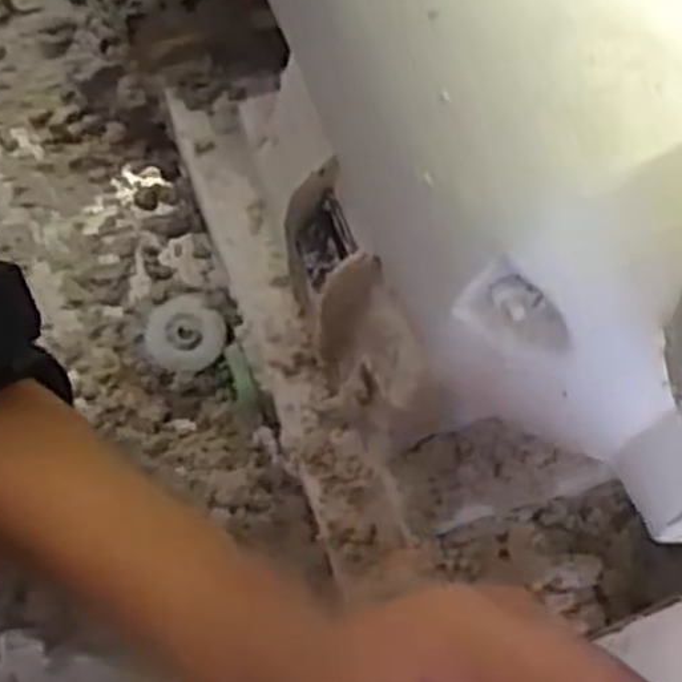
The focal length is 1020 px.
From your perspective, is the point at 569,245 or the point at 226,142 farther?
the point at 226,142

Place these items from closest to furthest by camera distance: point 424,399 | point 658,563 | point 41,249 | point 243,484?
1. point 424,399
2. point 658,563
3. point 243,484
4. point 41,249

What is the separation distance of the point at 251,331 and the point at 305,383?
29mm

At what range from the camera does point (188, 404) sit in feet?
1.392

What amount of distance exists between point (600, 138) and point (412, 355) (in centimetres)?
12.0

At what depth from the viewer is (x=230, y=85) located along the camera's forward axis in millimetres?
422

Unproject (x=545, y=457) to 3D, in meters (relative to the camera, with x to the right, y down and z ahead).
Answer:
(0.067, 0.038, 0.328)

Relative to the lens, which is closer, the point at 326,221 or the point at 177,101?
the point at 326,221

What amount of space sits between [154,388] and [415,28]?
245 millimetres

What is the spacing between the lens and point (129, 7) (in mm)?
408

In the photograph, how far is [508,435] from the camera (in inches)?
12.91

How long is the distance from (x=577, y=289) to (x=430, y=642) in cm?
7.8

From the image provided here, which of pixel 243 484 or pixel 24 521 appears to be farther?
pixel 243 484

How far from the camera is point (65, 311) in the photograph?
45.3cm

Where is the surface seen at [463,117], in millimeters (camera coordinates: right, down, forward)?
(25, -45, 207)

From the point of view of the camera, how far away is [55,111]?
0.488 meters

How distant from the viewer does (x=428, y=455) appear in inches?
12.90

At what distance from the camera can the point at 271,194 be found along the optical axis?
397 millimetres

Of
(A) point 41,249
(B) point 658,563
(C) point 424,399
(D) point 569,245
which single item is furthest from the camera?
(A) point 41,249

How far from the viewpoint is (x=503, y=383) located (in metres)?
0.221

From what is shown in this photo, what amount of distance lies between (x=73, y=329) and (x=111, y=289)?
2.4 cm

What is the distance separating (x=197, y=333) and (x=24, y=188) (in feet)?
0.384

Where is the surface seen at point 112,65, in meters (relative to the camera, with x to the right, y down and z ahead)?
(-0.102, -0.123, 0.471)
